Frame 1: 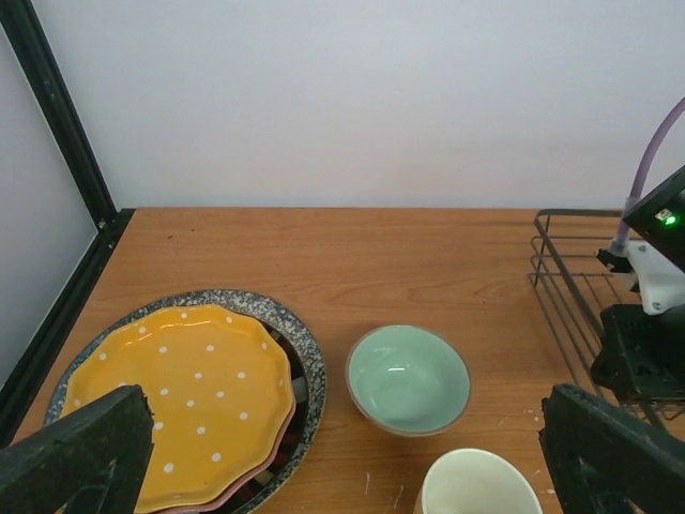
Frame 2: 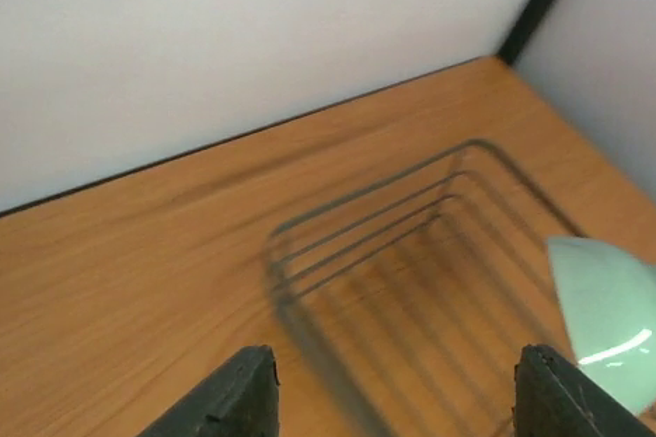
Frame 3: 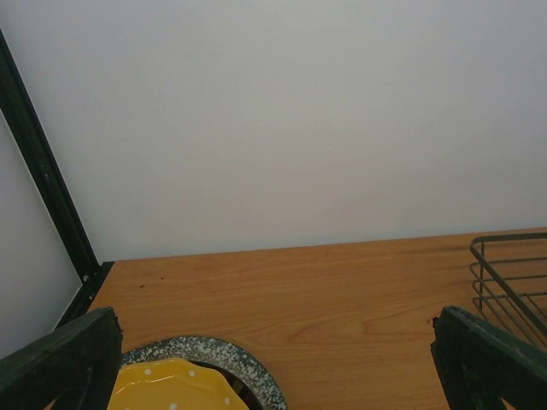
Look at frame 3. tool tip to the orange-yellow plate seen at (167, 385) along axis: 16.2 centimeters.
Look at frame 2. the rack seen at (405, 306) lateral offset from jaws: Right by 1.2 centimeters.
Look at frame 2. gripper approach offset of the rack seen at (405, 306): 33.4 centimeters.
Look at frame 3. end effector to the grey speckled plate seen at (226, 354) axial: 23.2 centimeters.
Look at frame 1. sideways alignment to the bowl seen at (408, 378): Right by 6.8 centimeters.
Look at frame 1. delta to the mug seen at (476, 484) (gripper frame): Right by 10.2 centimeters, down by 21.9 centimeters, forward by 14.6 centimeters.
